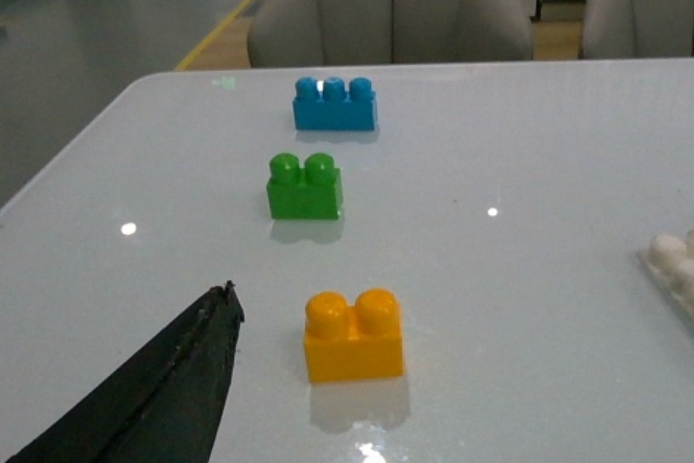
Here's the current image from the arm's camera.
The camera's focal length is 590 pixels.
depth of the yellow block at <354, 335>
374 millimeters.
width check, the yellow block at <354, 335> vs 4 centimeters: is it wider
Yes.
